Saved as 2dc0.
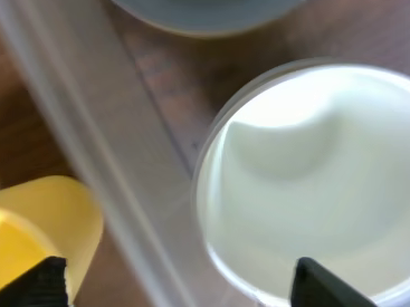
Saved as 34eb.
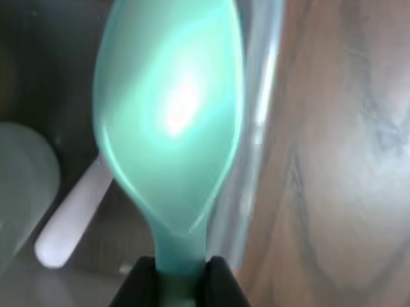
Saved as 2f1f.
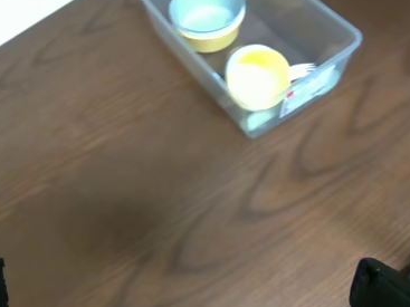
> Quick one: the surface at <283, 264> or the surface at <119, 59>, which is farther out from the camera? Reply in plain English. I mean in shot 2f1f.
Probably the surface at <119, 59>.
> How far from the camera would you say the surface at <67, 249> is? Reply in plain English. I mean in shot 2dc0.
Approximately 15.6 cm.
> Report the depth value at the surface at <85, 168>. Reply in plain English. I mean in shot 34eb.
The surface at <85, 168> sits about 20.4 cm away.
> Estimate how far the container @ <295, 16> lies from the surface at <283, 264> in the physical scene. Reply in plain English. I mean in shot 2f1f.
Straight line: 35.9 cm.
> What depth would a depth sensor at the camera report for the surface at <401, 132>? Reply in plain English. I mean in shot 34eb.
Close to 18.8 cm.
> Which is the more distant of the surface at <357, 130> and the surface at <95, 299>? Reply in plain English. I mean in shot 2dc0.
The surface at <95, 299> sits farther back.
